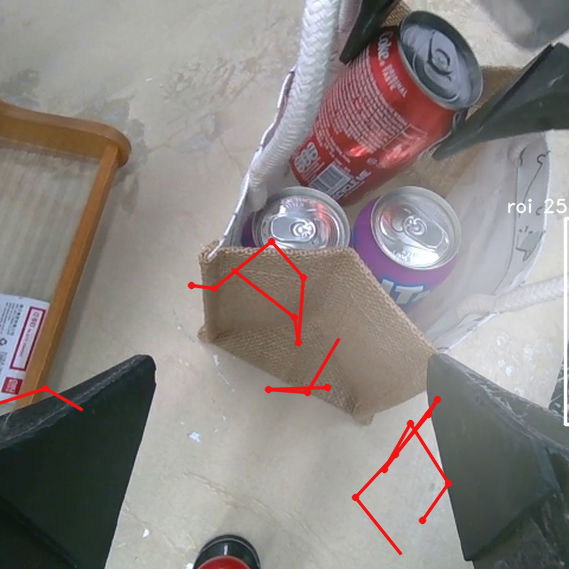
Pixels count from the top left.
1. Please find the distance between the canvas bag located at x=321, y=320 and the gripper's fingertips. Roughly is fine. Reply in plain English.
Something like 12 centimetres.
